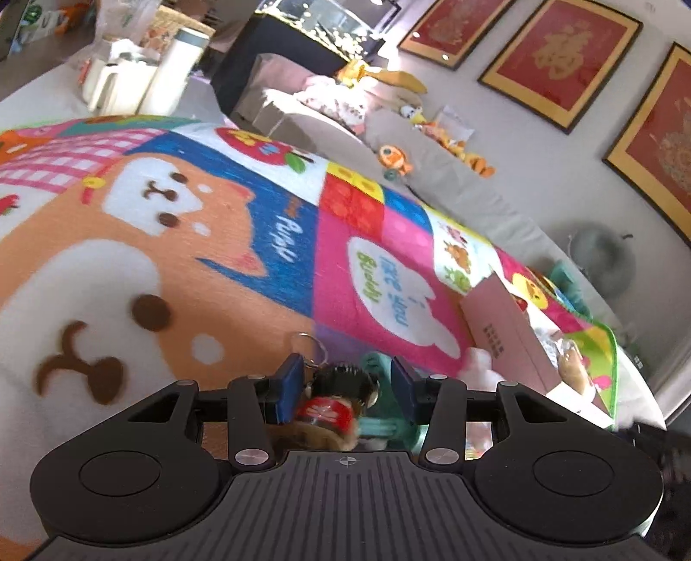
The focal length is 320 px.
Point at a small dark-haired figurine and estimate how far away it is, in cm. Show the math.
Pixel: (339, 392)
Edge pixels: (306, 396), (357, 419)
Size in pixels = √((357 − 306)² + (419 − 396)²) = 56 px
Real size ≈ 2.3 cm
Distance = focal length × real size / size in pixels = 320 × 2.3 / 56 = 13.1 cm
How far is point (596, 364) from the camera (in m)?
0.445
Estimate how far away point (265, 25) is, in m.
1.571
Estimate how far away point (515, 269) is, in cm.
63.2
